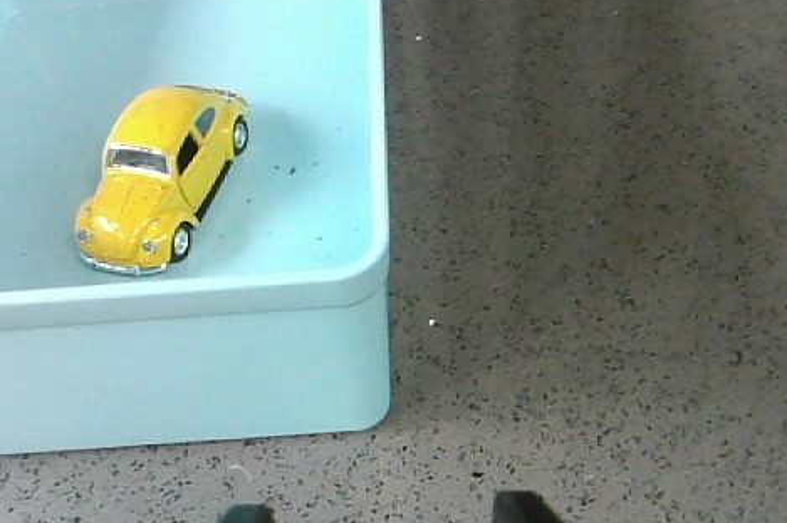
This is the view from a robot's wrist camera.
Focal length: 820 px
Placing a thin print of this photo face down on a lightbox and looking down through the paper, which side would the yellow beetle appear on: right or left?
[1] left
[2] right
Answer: 2
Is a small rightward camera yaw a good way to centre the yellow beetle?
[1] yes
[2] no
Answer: 2
